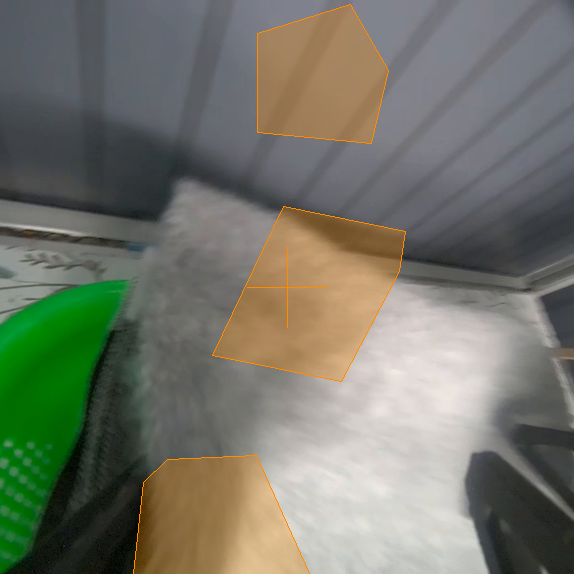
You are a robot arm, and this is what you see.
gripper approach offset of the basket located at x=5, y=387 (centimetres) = 3.8
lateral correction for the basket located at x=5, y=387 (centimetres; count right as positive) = -12.7
